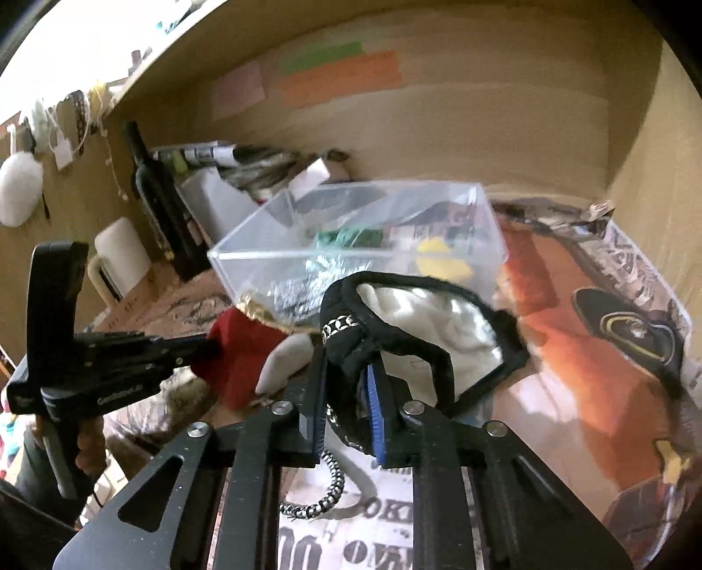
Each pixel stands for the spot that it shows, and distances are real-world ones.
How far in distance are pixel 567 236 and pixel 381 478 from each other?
1.221 feet

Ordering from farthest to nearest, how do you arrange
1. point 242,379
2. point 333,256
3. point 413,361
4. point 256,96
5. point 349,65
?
point 256,96
point 349,65
point 333,256
point 242,379
point 413,361

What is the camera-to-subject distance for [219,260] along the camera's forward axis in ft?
0.776

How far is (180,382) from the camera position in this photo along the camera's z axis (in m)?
0.207

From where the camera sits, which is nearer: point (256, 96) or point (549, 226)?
point (549, 226)

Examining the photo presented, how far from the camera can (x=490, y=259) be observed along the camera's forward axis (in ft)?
0.520

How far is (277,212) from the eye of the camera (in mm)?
331

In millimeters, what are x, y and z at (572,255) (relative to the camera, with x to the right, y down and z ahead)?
(272, -42, 237)

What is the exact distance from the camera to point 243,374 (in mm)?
175

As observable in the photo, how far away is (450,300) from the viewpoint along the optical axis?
15.2cm

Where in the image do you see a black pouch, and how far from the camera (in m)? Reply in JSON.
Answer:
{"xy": [351, 333], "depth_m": 0.112}

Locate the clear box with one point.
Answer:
(351,228)

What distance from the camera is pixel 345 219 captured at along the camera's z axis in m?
0.367

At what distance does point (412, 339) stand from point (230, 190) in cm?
37.1

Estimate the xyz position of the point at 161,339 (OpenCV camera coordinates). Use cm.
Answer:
(-15.0, 4.0, 18.1)

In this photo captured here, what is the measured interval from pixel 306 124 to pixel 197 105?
28.0cm

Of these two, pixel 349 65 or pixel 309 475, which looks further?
pixel 349 65

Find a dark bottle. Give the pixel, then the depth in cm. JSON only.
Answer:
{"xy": [153, 188], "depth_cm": 31.1}

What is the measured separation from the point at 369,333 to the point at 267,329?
105 millimetres

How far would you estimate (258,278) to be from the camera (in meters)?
0.241
